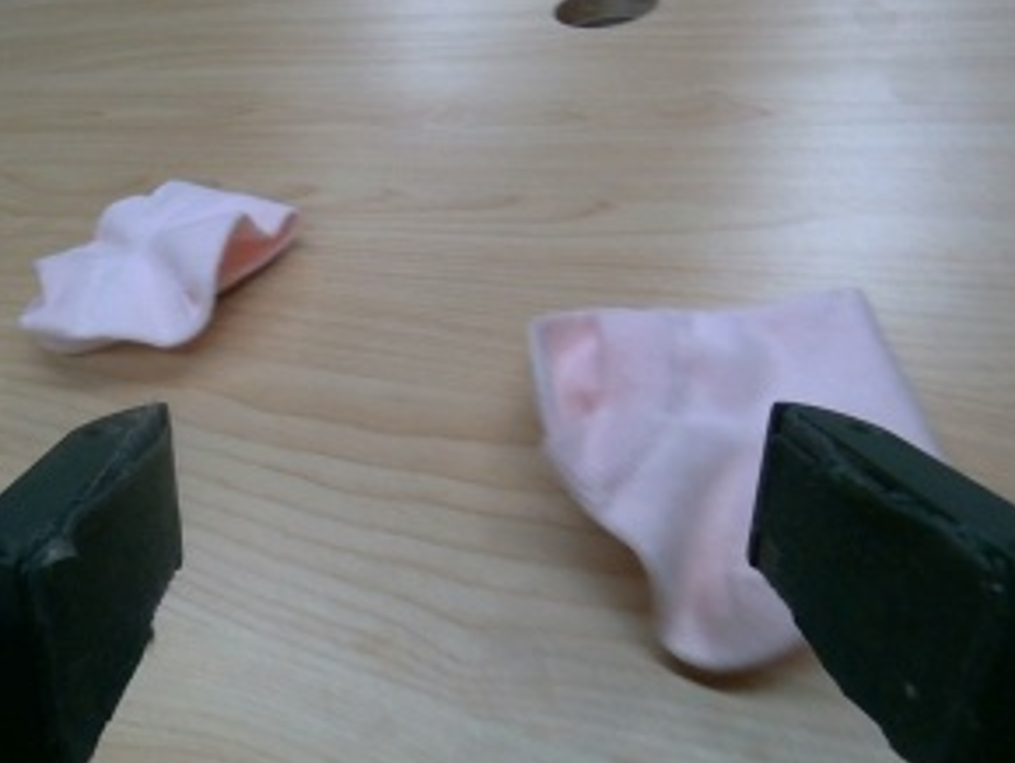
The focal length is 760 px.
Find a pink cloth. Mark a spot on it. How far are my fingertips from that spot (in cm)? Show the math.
Where the fingertips would meet: pixel (464, 463), depth ≈ 11.2 cm
Pink cloth: pixel (187, 239), depth ≈ 25.6 cm
Ahead = object depth - fingertip depth = 25.6 - 11.2 = 14.4 cm
Right of the fingertips ≈ -8.2 cm
Down from the fingertips ≈ -6.5 cm
Total distance = sqrt(ahead^2 + right^2 + down^2) = sqrt(14.4^2 + (-8.2)^2 + (-6.5)^2) = 17.8 cm
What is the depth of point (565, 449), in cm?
17.5
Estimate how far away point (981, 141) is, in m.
0.241
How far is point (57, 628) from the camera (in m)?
0.067
